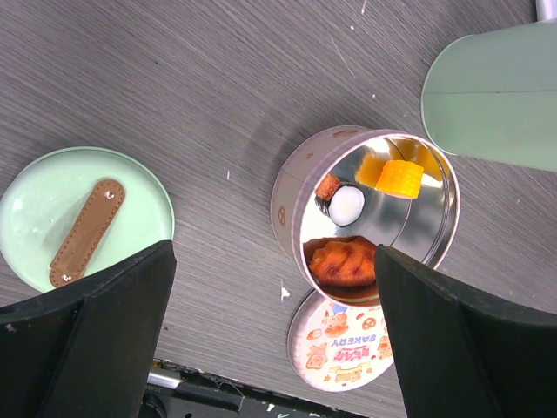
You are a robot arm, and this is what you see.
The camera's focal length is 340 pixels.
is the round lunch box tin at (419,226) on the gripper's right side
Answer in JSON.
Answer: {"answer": true}
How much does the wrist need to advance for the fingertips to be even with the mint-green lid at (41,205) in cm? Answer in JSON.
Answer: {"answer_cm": 5.2}
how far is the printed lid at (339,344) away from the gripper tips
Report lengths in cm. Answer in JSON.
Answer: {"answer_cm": 22.5}
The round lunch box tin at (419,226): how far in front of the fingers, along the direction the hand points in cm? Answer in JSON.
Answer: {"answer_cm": 9.6}
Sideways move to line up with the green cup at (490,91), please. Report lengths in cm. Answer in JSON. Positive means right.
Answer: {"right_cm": 15.3}
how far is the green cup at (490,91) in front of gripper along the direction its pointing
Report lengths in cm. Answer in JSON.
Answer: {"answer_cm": 13.7}
